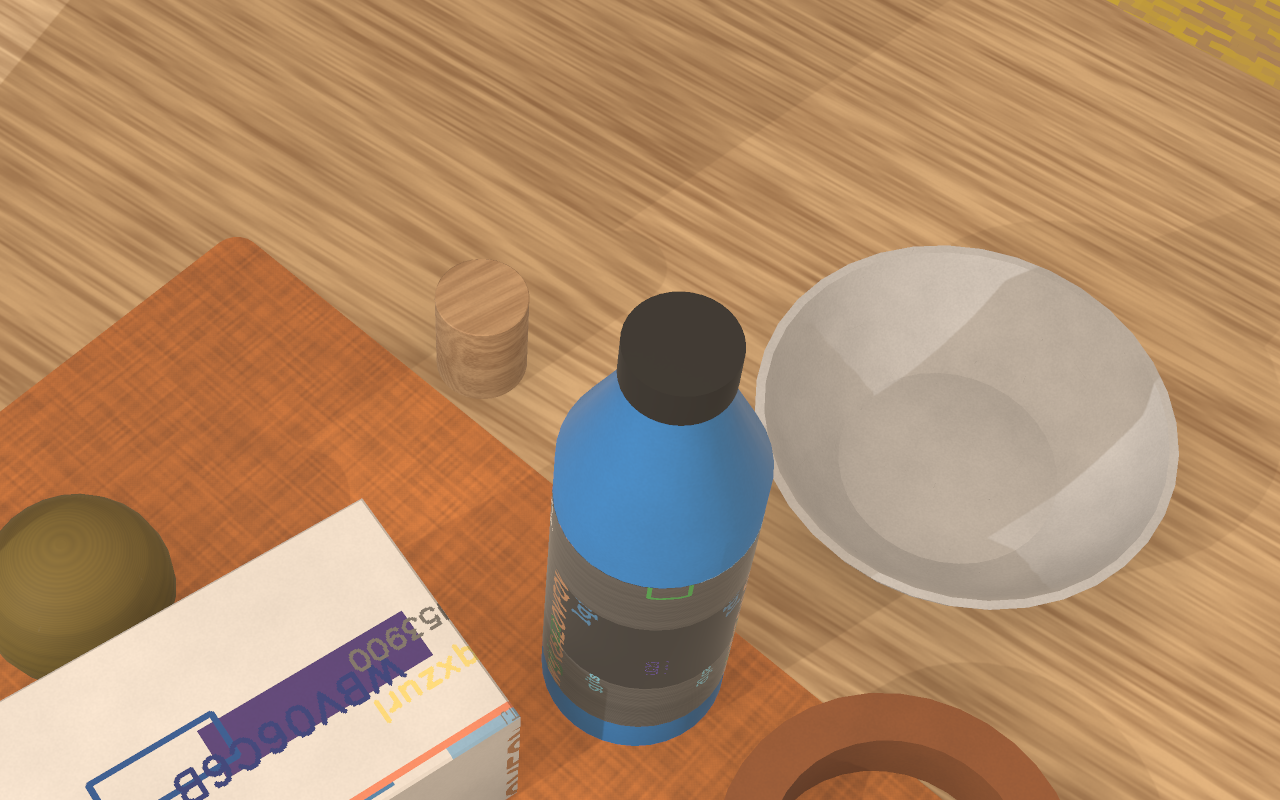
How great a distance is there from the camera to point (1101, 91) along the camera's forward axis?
2.492 ft

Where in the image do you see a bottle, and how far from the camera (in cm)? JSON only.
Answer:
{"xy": [654, 526], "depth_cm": 49.4}

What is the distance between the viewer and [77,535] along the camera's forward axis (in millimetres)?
565

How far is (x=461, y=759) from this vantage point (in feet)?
1.773

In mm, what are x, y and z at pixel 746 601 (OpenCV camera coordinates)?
(34, 64, 632)

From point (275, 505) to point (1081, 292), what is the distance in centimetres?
27.6

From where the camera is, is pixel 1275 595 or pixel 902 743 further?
pixel 1275 595

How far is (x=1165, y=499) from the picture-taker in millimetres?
623

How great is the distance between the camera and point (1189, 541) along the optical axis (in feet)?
2.151

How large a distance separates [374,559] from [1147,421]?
25.7 centimetres

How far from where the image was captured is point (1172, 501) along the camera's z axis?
0.664 m

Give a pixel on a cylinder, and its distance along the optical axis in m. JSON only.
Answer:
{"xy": [481, 328], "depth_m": 0.635}

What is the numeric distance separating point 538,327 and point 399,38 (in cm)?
14.1

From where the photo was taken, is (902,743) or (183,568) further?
(183,568)

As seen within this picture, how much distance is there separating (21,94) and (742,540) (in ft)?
1.183

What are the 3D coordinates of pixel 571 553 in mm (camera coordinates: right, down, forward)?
(-18, 40, 522)

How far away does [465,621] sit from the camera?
622mm

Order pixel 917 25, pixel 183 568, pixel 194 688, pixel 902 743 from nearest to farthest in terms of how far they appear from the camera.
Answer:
pixel 194 688, pixel 902 743, pixel 183 568, pixel 917 25

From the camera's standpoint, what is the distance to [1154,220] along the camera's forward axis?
0.728m
